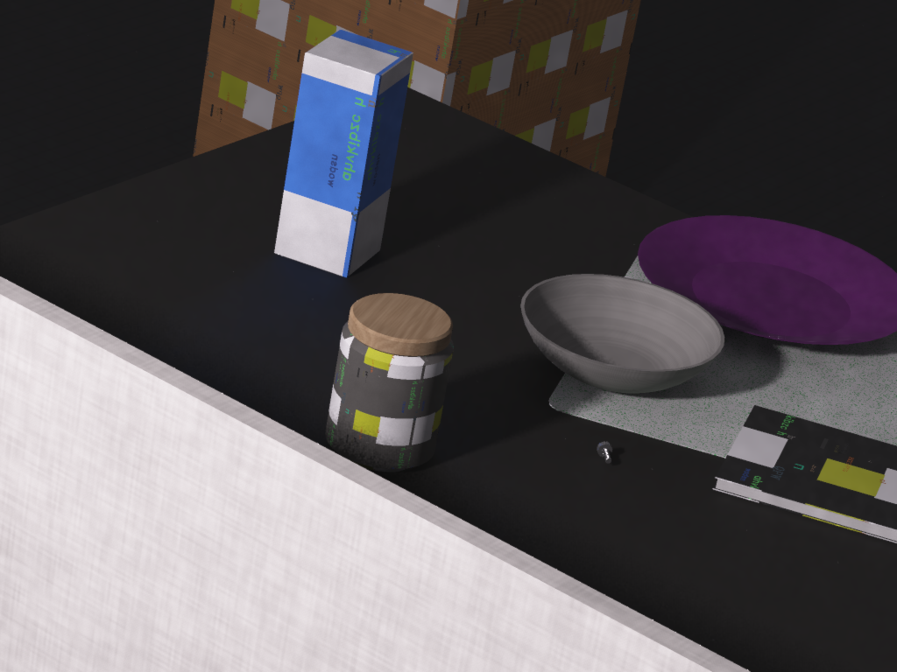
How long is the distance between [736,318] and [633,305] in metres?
0.113

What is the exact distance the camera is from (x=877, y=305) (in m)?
3.076

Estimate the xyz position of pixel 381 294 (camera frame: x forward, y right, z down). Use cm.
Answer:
(270.1, -5.2, -3.2)

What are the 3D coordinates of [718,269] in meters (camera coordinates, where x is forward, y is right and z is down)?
(3.110, 0.241, -0.060)

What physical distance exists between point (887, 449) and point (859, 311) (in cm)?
26.2

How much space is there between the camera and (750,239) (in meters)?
3.154

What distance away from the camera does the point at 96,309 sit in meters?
2.858

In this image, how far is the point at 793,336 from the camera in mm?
3011

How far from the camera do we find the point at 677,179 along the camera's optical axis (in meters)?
5.598

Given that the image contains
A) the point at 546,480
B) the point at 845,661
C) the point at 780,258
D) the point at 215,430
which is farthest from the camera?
the point at 780,258

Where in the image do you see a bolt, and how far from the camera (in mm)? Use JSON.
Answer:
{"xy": [604, 451], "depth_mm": 2764}

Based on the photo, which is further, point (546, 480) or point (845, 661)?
point (546, 480)

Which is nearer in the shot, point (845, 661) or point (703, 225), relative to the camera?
point (845, 661)

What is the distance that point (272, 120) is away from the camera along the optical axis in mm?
5034

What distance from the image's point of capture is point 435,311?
8.823 feet

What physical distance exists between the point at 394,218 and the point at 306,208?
15.2cm

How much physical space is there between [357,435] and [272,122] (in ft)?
7.864

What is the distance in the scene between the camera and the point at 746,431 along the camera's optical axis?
9.261 ft

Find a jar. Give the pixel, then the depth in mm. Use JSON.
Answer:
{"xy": [390, 382], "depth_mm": 2651}
